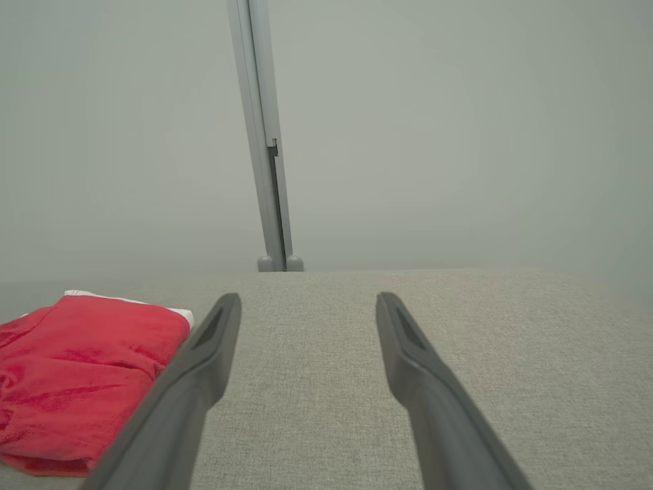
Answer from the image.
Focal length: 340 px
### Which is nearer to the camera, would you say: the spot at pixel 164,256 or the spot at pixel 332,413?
The spot at pixel 332,413.

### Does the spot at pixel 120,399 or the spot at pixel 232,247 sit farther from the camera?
The spot at pixel 232,247.

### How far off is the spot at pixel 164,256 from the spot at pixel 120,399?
643 mm.

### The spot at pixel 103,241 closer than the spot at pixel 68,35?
No.

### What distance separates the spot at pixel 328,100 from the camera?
645 mm.

